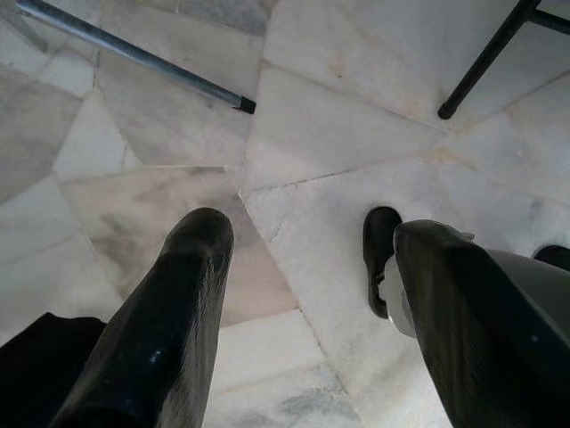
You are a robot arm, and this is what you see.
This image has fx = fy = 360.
Operator: Which of the surface at (x=450, y=234) and the floor near (x=338, y=133) is the camera farther from?
Robot: the floor near (x=338, y=133)
Operator: Quick check: how far is the floor near (x=338, y=133) from the surface at (x=252, y=20)?
Robot: approx. 255 millimeters
Operator: Let me check the distance from the surface at (x=316, y=117) to the surface at (x=180, y=63).
Robot: approx. 271 millimeters
Operator: I'd like to know the distance between the surface at (x=254, y=234) and the surface at (x=450, y=234).
Robot: approx. 590 millimeters
Operator: the depth at the surface at (x=500, y=119)?
Robot: approx. 602 millimeters
Operator: What's the distance from my viewpoint to the surface at (x=316, y=117)?
Robot: approx. 640 millimeters
Operator: Along the viewing direction, how far away is the surface at (x=180, y=63)?
Robot: approx. 664 millimeters
Operator: Is the gap between the camera and the surface at (x=254, y=234) smaller than 370 millimeters?
Robot: no
